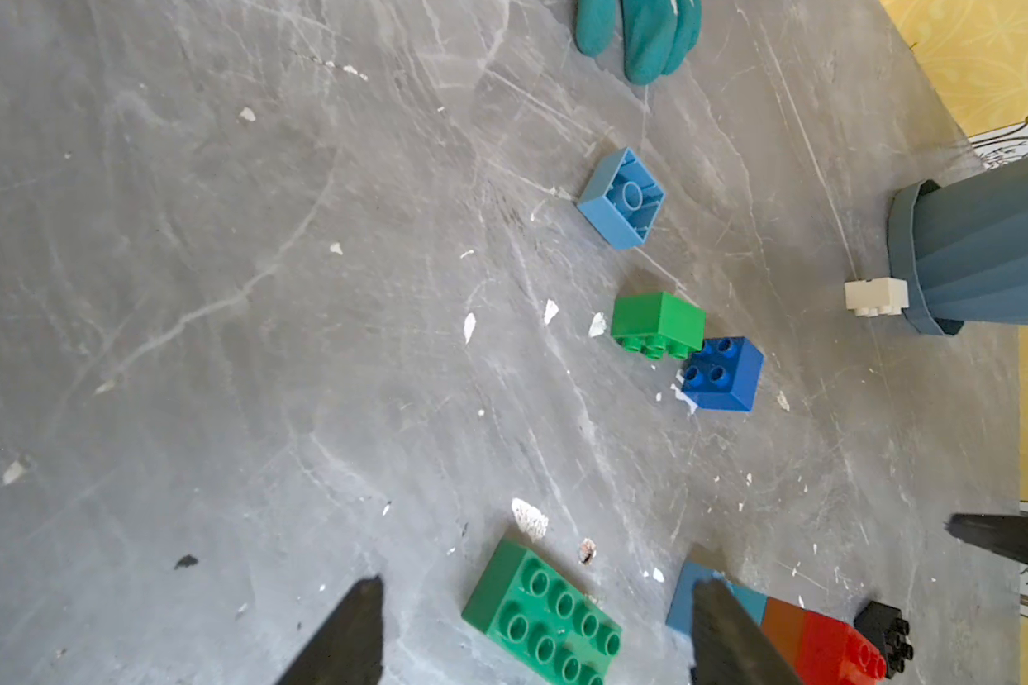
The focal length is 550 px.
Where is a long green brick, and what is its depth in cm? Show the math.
Position in the image: (543, 622)
Endpoints: (482, 574), (608, 668)
Span in the image = √((608 − 482)² + (668 − 574)²) = 157 px
True span ≈ 6.6 cm
Distance from the camera = focal length × true span / span in the image = 550 × 6.6 / 157 = 23.1 cm
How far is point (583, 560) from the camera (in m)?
0.25
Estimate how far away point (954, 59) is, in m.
0.61
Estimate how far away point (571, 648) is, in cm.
21.9
